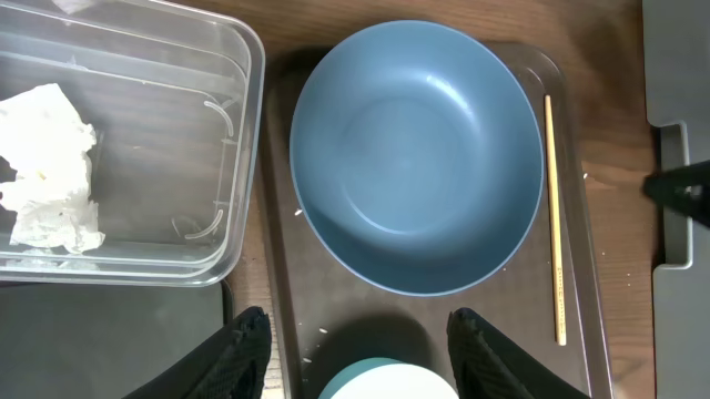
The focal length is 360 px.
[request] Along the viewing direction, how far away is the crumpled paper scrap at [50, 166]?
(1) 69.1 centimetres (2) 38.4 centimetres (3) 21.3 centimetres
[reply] 3
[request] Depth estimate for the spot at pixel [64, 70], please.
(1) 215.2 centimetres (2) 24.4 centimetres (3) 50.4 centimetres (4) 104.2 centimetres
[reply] 2
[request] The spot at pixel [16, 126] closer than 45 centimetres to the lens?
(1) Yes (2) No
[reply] 1
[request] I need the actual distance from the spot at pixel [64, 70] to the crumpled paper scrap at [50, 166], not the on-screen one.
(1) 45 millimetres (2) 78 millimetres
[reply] 2
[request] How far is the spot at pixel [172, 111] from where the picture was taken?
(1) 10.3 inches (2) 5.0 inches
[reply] 1
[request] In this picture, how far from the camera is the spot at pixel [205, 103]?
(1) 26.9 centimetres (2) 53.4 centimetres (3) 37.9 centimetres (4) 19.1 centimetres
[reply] 1
